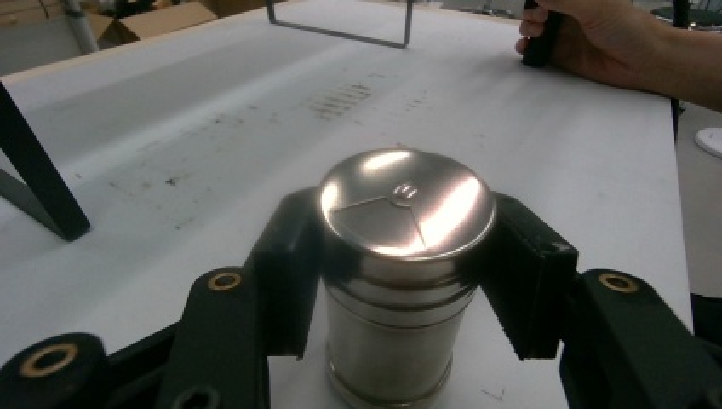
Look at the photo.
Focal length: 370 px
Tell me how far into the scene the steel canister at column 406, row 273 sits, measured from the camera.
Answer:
I'd say 0.068 m.
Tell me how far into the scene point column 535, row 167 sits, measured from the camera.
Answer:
I'd say 0.236 m.
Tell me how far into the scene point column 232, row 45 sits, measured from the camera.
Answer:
I'd say 0.416 m.
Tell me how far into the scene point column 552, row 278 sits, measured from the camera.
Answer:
I'd say 0.071 m.
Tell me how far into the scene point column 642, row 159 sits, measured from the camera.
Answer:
I'd say 0.246 m.
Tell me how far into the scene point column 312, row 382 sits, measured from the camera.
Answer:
I'd say 0.128 m.
